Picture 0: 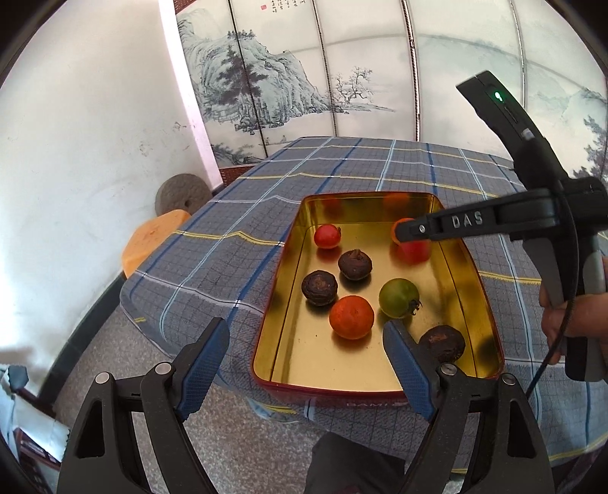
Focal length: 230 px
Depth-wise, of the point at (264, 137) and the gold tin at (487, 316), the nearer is the gold tin at (487, 316).
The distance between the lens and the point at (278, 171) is 52.0 cm.
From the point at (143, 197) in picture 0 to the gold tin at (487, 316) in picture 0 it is 170.6 cm.
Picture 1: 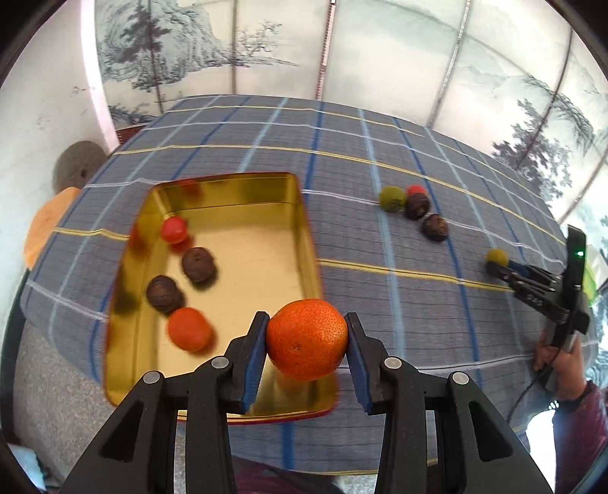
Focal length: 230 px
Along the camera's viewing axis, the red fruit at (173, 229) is 22.1 cm out.
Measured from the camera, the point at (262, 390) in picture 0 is 18.2 cm away.
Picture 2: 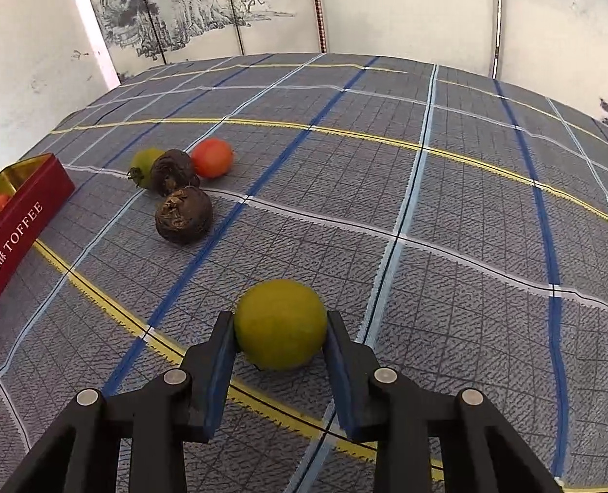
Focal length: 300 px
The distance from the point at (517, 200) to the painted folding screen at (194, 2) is 138.2 cm.
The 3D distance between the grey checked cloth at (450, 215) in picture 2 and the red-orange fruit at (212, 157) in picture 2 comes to 17.2 cm.
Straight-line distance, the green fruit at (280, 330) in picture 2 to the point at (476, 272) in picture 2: 11.3 cm.
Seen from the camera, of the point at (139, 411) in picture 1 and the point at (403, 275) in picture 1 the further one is the point at (403, 275) in picture 1.
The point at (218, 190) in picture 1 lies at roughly 25.2 cm from the camera.
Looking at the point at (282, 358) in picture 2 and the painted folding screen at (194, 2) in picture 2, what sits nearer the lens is the point at (282, 358) in picture 2.
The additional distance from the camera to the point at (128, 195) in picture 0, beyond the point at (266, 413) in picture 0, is 49.9 cm.
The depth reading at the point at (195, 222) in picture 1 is 25.6 cm.
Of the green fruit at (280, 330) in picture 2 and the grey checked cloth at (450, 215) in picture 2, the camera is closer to the green fruit.
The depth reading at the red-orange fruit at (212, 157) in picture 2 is 20.8 cm.
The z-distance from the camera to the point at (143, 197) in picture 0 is 124.7 cm.
